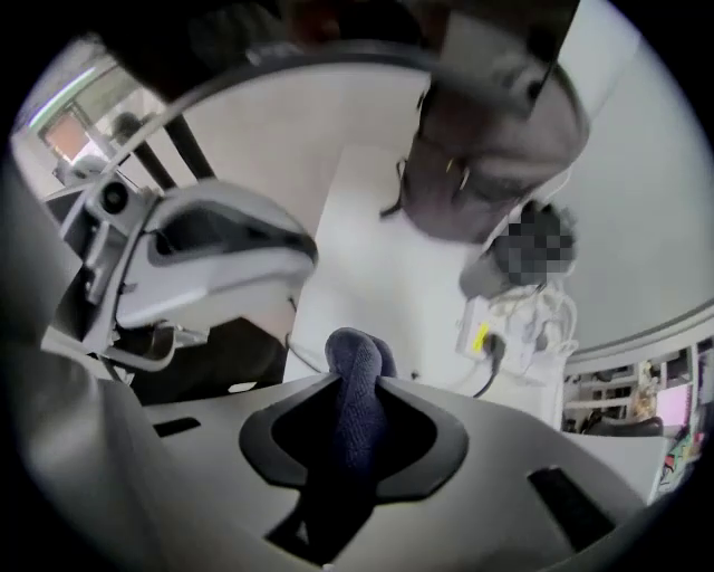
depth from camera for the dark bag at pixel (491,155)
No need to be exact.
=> approx. 0.16 m
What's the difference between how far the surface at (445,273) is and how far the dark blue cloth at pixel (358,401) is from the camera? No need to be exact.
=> approx. 0.21 m
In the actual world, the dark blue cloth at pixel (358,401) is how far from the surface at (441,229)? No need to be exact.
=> approx. 0.32 m
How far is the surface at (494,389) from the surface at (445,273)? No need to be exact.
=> approx. 0.23 m
